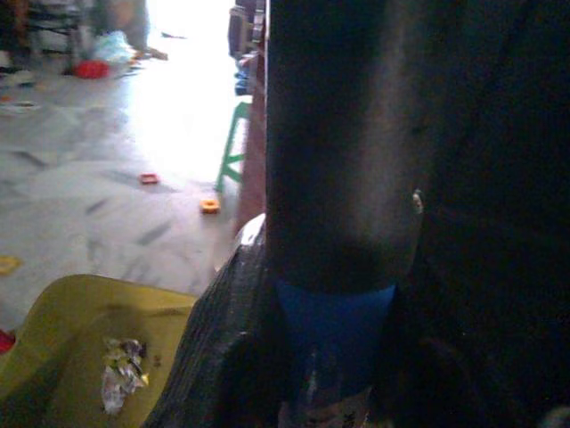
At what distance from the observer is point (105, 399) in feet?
1.804

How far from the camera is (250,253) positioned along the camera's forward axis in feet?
0.223

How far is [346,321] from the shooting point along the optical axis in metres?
0.061

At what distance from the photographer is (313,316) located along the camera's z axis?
0.062 meters

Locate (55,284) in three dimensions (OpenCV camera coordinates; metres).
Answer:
(-0.338, 0.108, 0.537)

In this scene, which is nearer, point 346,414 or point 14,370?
point 346,414

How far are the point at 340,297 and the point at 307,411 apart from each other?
0.091 feet

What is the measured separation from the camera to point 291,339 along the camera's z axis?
6.6 cm

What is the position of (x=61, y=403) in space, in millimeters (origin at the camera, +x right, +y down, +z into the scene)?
(-330, 283, 539)

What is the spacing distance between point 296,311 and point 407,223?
24mm

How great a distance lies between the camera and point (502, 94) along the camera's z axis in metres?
0.467

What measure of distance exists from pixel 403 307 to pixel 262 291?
0.081 feet

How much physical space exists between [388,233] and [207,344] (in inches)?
1.31

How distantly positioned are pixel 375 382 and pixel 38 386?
61.9 cm

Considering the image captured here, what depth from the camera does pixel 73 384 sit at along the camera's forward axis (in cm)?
55.4

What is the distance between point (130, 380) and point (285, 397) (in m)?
0.604

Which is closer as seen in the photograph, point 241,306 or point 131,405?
point 241,306

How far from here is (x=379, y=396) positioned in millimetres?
69

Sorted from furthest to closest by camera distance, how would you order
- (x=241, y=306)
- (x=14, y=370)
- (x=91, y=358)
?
(x=91, y=358) → (x=14, y=370) → (x=241, y=306)

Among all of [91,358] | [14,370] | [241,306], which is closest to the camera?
[241,306]

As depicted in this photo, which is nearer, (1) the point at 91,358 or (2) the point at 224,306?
(2) the point at 224,306

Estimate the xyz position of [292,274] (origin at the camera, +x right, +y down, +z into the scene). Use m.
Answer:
(0.001, 0.010, 0.061)

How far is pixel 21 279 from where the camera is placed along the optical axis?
1036 millimetres
